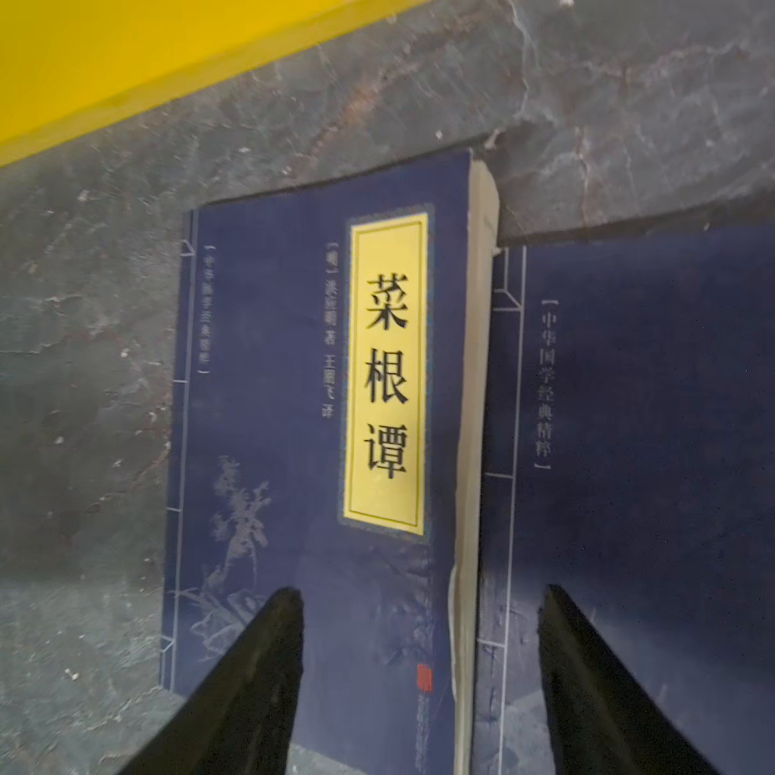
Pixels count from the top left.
**What depth would a depth sensor at the camera report for the navy book at column 325, row 445?
Options: 0.151 m | 0.071 m | 0.321 m | 0.033 m**
0.151 m

**longest dimension the yellow label at column 386, row 413
Options: 0.169 m | 0.051 m | 0.093 m | 0.028 m**
0.093 m

